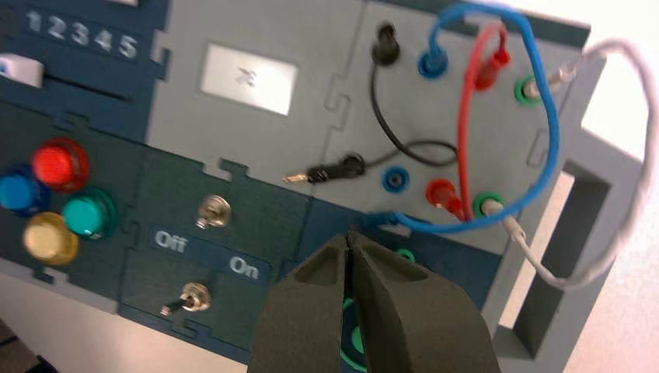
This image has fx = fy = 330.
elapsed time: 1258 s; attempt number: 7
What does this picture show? A gripper is positioned over a panel with colourful buttons, metal toggle switches and several cables plugged into coloured sockets.
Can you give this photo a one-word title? Panel
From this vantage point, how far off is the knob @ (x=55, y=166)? Roughly 18.5 cm.
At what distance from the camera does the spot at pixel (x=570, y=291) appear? It's 15.8 cm away.
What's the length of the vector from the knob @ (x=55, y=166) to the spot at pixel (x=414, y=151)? The distance is about 19.8 cm.
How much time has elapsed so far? The elapsed time is 1258 seconds.
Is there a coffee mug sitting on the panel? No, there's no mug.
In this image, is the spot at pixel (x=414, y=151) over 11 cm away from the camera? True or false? true
